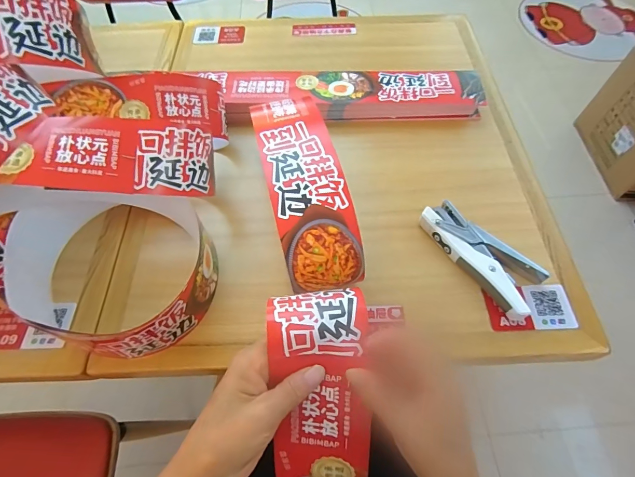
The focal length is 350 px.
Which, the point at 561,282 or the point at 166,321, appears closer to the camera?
the point at 166,321

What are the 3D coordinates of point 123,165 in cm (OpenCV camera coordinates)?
(-20.0, -7.5, 35.8)

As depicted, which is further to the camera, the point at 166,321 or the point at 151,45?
the point at 151,45

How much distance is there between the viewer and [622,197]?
132.9 cm

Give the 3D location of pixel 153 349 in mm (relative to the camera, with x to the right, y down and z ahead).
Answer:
(-183, 124, 386)

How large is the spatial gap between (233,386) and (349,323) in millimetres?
98

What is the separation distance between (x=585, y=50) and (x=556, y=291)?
6.538 ft

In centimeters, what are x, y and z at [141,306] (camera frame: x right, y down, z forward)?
(-21.8, 8.5, 43.0)

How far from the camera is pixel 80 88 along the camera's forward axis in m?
0.440

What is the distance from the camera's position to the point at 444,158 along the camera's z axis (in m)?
0.538

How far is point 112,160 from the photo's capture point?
13.96 inches

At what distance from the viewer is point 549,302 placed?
0.423 metres

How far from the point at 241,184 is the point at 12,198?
0.271 metres

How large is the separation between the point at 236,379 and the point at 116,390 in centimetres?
103.4

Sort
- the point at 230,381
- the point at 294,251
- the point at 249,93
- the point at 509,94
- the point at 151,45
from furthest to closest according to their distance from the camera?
the point at 509,94, the point at 151,45, the point at 249,93, the point at 294,251, the point at 230,381

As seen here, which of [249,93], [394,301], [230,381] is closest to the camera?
[230,381]

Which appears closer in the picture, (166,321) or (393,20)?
(166,321)

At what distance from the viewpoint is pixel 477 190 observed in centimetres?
50.6

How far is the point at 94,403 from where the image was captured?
102.9 cm

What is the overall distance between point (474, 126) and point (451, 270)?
273 millimetres

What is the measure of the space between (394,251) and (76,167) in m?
0.372

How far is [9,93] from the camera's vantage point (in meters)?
0.338

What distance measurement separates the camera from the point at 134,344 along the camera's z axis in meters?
0.357
